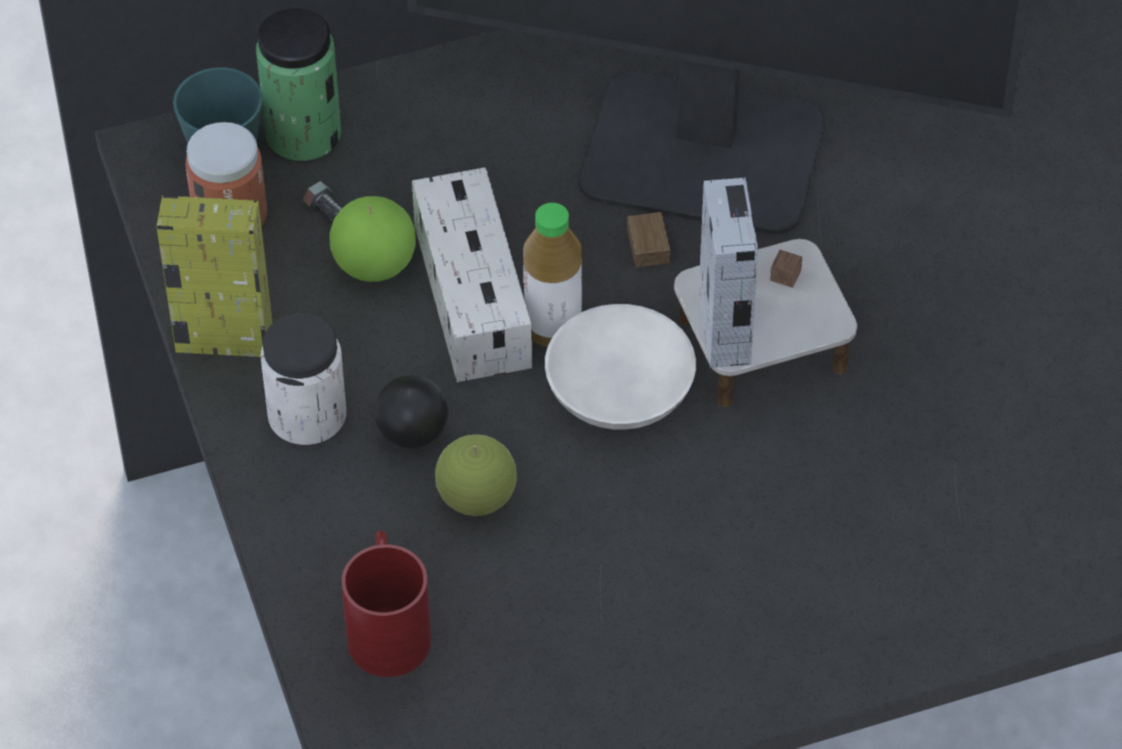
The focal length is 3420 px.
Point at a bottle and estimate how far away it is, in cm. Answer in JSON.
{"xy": [551, 273], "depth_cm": 311.9}
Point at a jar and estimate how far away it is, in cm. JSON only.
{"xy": [298, 84], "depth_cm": 325.4}
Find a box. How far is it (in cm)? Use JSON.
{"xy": [472, 274], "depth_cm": 317.2}
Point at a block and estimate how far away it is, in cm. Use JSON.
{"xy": [648, 239], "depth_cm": 325.8}
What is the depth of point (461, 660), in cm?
299.6
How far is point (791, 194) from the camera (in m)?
3.307
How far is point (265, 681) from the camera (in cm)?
396.7
